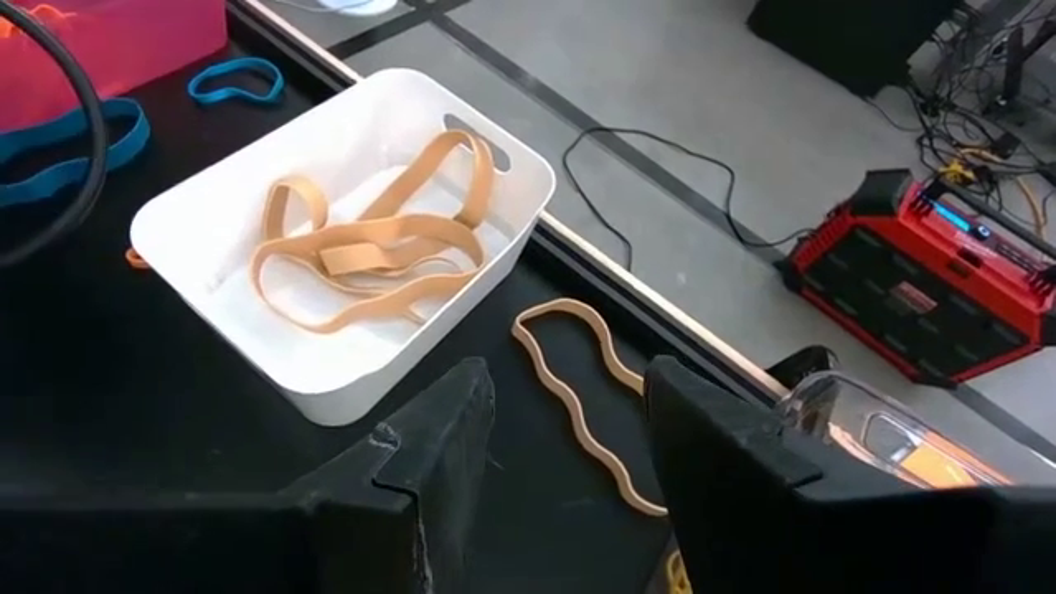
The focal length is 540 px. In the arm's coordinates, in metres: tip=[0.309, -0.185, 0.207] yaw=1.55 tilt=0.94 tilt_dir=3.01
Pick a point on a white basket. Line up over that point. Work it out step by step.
White basket: pixel (353, 141)
Going straight down, the gripper lands at: (480, 540)
Gap right in the picture ≈ -0.098 m
Gap up in the picture ≈ 0.219 m
Picture right, in the arm's axes = (cos(yaw), sin(yaw)) = (cos(1.55), sin(1.55)) = (0.021, 1.000)
Picture up, in the arm's axes = (-sin(yaw), cos(yaw)) = (-1.000, 0.021)
Move = gap right · picture right + gap up · picture up = -0.098 · (0.021, 1.000) + 0.219 · (-1.000, 0.021) = (-0.221, -0.093) m
Goal = tip + move = (0.309, -0.185) + (-0.221, -0.093) = (0.088, -0.278) m
Length of the move = √((-0.221)² + (-0.093)²) = 0.240 m
Lined up to begin with (within 0.02 m)? 0.240 ≥ 0.02, so no
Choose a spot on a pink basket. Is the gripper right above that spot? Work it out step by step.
Pink basket: pixel (134, 38)
Going straight down, the gripper lands at: (480, 540)
Gap right in the picture ≈ -0.261 m
Gap up in the picture ≈ 0.303 m
Picture right, in the arm's axes = (cos(yaw), sin(yaw)) = (cos(1.55), sin(1.55)) = (0.021, 1.000)
Picture up, in the arm's axes = (-sin(yaw), cos(yaw)) = (-1.000, 0.021)
Move = gap right · picture right + gap up · picture up = -0.261 · (0.021, 1.000) + 0.303 · (-1.000, 0.021) = (-0.308, -0.255) m
Goal = tip + move = (0.309, -0.185) + (-0.308, -0.255) = (0.001, -0.440) m
Length of the move = √((-0.308)² + (-0.255)²) = 0.400 m
Lined up (within 0.02 m)? 0.400 ≥ 0.02, so no
